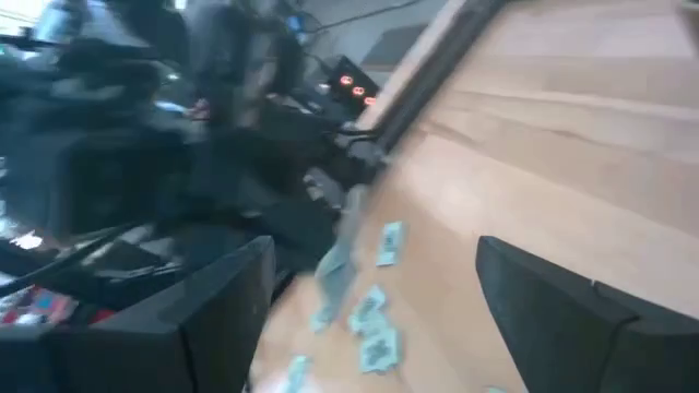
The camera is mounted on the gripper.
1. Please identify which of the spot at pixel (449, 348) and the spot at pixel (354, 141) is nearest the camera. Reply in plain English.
Measured from the camera, the closer of the spot at pixel (449, 348) and the spot at pixel (354, 141) is the spot at pixel (449, 348).
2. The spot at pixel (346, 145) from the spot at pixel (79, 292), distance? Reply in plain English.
A straight line from the spot at pixel (346, 145) to the spot at pixel (79, 292) would be 0.432 m long.
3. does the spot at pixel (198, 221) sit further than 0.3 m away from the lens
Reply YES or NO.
NO
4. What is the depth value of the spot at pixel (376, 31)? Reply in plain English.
The spot at pixel (376, 31) has a depth from the camera of 3.393 m.
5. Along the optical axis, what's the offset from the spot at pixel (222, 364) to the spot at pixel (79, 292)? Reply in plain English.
The distance from the camera to the spot at pixel (79, 292) exceeds that to the spot at pixel (222, 364) by 0.406 m.
